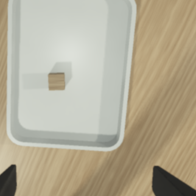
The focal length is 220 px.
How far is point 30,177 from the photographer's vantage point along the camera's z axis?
0.407 meters

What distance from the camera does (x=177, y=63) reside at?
391 mm

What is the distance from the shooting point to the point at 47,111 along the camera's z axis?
37.9 centimetres

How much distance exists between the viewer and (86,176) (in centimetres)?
41.9

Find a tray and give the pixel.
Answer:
(76, 50)

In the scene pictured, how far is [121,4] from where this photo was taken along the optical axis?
35.4 centimetres

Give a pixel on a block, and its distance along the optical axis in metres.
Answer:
(56, 81), 0.343 metres

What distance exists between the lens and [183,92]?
403mm
